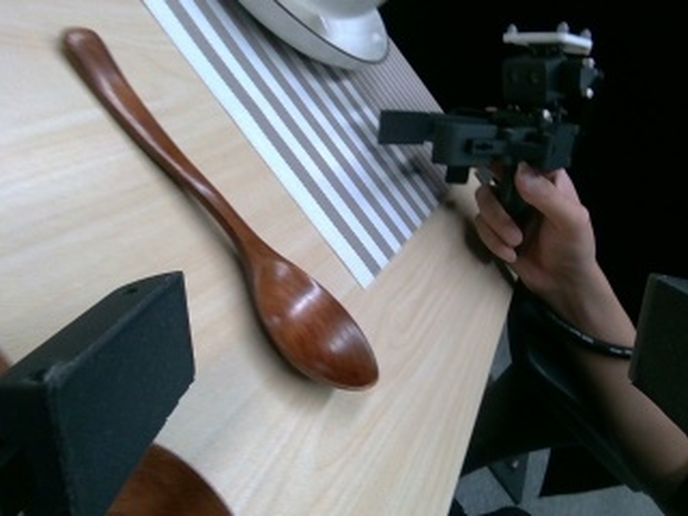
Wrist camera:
### Which object, the spot at pixel (213,409) or the spoons at (280,291), has more distance to the camera? Answer in JSON.
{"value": "spoons at (280,291)"}

### what depth is the spot at pixel (9,284) at
Measure in meters. Answer in JSON.
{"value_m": 0.138}

### Estimate the camera's range to the spot at pixel (383,441). Measure in meters. Answer in JSON.
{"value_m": 0.207}

